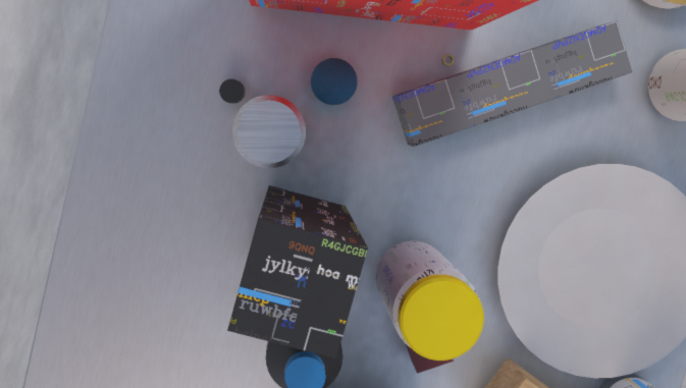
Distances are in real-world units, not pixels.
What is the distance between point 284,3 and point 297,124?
139 millimetres

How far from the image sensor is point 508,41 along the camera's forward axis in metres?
0.66

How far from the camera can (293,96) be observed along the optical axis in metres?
0.65

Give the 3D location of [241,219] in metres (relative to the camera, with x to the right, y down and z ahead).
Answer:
(-0.093, 0.023, 0.659)

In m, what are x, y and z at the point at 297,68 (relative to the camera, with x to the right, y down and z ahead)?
(-0.041, -0.112, 0.647)

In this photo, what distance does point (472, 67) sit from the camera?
65.7 cm

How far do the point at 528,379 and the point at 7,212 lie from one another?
0.63 meters

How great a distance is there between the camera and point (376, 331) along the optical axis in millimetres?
679

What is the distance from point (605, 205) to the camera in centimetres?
67.5

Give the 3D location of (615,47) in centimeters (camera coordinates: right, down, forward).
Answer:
(23.4, -12.6, 62.7)

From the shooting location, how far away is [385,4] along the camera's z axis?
0.56 metres

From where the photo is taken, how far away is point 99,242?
653mm

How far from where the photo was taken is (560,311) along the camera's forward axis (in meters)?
0.69

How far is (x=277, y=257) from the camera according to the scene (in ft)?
1.50
